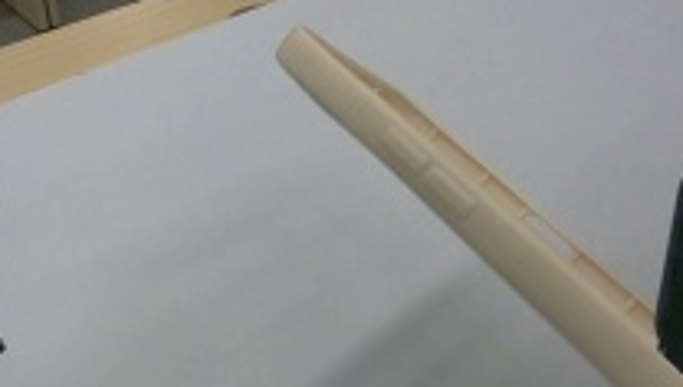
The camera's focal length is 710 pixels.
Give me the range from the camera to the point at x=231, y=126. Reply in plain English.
About 38.1 centimetres from the camera.

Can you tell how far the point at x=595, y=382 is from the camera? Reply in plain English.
I'd estimate 28.5 centimetres.

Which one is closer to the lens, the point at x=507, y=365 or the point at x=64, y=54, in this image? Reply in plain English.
The point at x=507, y=365 sits closer.

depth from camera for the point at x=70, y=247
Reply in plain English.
Roughly 30.6 centimetres.

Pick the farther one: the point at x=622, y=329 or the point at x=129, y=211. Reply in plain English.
Farther: the point at x=129, y=211

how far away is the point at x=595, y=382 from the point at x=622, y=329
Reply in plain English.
15.7 centimetres

